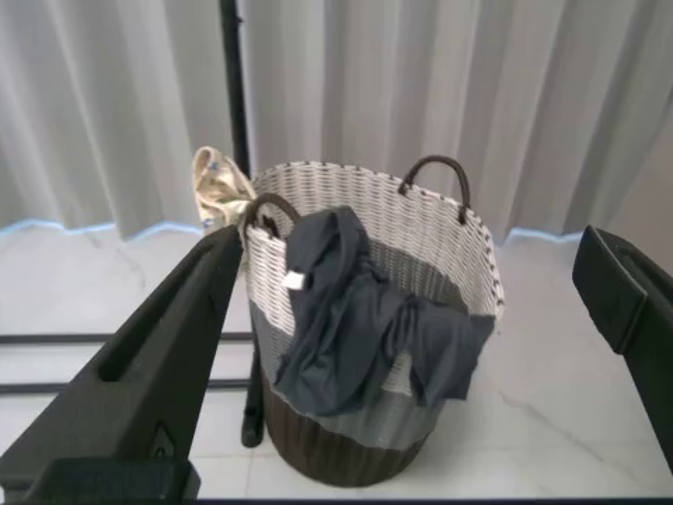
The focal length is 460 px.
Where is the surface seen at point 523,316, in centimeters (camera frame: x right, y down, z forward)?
(50.8, 17.3, 119.1)

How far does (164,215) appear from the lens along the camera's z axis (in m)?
1.502

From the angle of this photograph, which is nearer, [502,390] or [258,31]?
[502,390]

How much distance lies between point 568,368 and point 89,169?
4.751 ft

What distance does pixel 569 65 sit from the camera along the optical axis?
1.192 meters

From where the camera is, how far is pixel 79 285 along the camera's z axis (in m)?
1.247

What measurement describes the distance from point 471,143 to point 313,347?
980 mm

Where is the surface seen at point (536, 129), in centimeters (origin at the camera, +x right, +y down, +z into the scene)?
(58.5, -36.0, 128.0)

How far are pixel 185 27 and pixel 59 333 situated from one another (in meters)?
0.808

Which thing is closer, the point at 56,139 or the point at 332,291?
the point at 332,291

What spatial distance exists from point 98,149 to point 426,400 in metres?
1.222

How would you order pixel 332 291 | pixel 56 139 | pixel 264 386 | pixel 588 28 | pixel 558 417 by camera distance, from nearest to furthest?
1. pixel 332 291
2. pixel 264 386
3. pixel 558 417
4. pixel 588 28
5. pixel 56 139

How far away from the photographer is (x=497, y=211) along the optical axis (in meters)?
1.429

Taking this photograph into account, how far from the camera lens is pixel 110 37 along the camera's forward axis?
1.208 metres

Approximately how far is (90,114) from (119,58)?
0.573ft

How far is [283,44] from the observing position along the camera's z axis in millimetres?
1187

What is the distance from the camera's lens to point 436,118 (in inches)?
50.77

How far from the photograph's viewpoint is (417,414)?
61.2 cm

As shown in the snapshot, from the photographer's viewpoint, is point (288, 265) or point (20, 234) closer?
point (288, 265)

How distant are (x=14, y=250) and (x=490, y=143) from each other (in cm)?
141.3

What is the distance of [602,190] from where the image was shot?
55.17 inches

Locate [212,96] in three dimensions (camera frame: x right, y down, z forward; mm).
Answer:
(-341, -434, 1288)

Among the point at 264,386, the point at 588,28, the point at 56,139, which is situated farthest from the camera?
the point at 56,139
